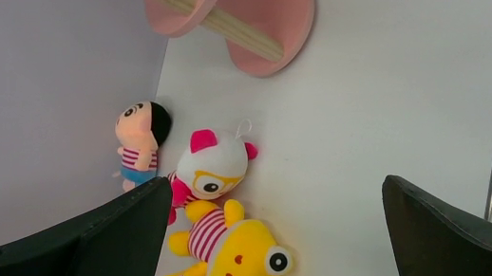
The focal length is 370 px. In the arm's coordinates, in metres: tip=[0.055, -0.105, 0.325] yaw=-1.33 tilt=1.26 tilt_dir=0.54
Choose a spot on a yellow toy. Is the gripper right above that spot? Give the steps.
Yellow toy: at (239, 254)
Going straight down, the gripper lands at: (489, 219)
Offset right in the picture ≈ -0.277 m
Offset up in the picture ≈ -0.037 m
Picture right, in the arm's axes = (cos(yaw), sin(yaw)) = (cos(-1.33), sin(-1.33)) = (0.238, -0.971)
Picture up, in the arm's axes = (-sin(yaw), cos(yaw)) = (0.971, 0.238)
Move = offset right × picture right + offset up × picture up = -0.277 × (0.238, -0.971) + (-0.037) × (0.971, 0.238) = (-0.102, 0.260) m
New position = tip + move = (0.055, -0.105) + (-0.102, 0.260) = (-0.047, 0.155) m
Distance to move = √((-0.102)² + 0.260²) = 0.279 m
Lined up (within 0.02 m)? 0.279 ≥ 0.02, so no
